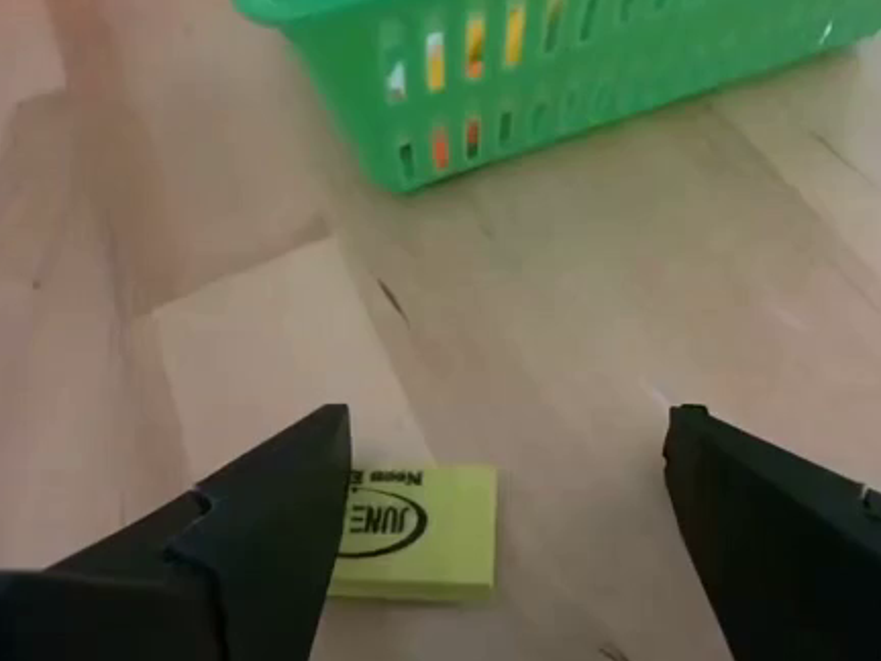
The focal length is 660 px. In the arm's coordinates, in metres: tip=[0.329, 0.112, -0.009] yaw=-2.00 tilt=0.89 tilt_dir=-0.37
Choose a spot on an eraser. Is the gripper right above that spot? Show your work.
Eraser: at (412, 531)
Going straight down, the gripper lands at: (520, 448)
Error right in the picture ≈ -0.018 m
Error up in the picture ≈ -0.015 m
Picture right, in the arm's axes = (cos(yaw), sin(yaw)) = (cos(-2.00), sin(-2.00)) = (-0.416, -0.909)
Picture up, in the arm's axes = (-sin(yaw), cos(yaw)) = (0.909, -0.416)
Move = error right × picture right + error up × picture up = -0.018 × (-0.416, -0.909) + (-0.015) × (0.909, -0.416) = (-0.006, 0.023) m
Goal = tip + move = (0.329, 0.112) + (-0.006, 0.023) = (0.323, 0.135) m
Length of the move = √((-0.006)² + 0.023²) = 0.024 m
Lined up (within 0.02 m)? 0.024 ≥ 0.02, so no
